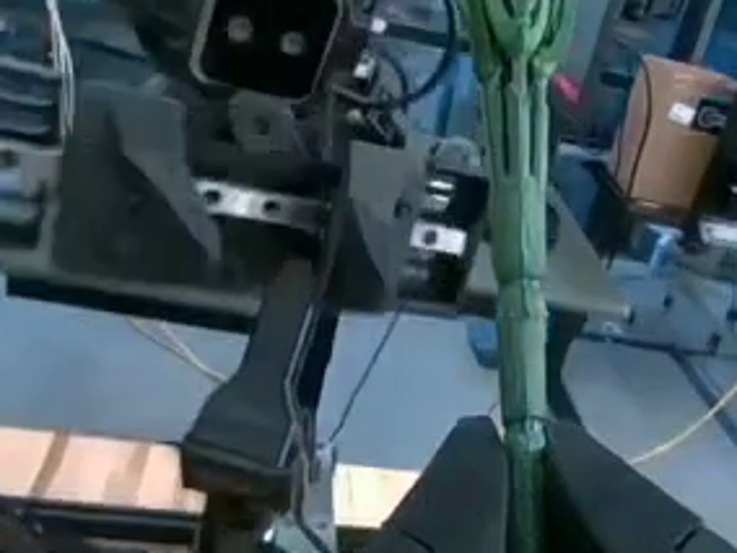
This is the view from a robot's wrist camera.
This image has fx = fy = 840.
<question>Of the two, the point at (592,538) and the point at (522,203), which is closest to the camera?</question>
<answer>The point at (592,538).</answer>
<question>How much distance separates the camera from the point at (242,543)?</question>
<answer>66.4cm.</answer>
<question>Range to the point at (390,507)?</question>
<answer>80.0cm.</answer>
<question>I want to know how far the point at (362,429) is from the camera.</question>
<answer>245.5cm.</answer>
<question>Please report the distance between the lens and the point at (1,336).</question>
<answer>255.2cm.</answer>
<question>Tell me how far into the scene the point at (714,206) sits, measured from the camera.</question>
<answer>229.9cm.</answer>
